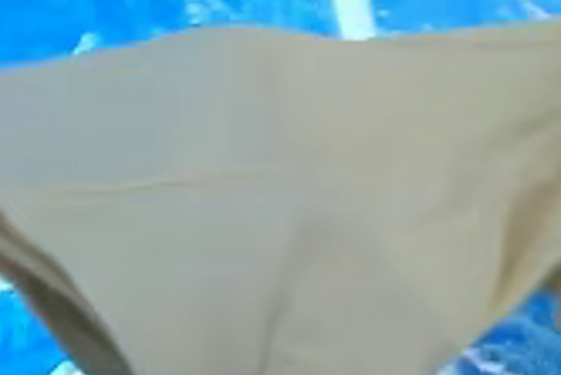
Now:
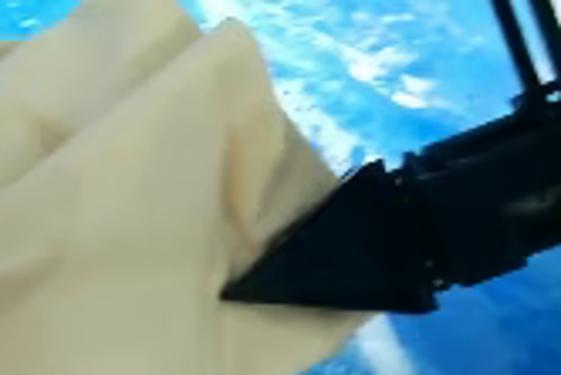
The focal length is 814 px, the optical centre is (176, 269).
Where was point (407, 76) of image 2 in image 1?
out of view
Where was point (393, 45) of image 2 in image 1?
out of view
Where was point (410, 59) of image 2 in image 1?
out of view
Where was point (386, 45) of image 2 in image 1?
out of view
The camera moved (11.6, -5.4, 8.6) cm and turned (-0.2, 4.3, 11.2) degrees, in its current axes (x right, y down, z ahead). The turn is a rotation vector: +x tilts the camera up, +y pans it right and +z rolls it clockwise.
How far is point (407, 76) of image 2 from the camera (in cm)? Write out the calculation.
Match in image 1: out of view, so can't triangulate
Depth ≈ 46.8 cm
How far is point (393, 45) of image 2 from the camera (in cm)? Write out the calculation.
Match in image 1: out of view, so can't triangulate
Depth ≈ 46.7 cm
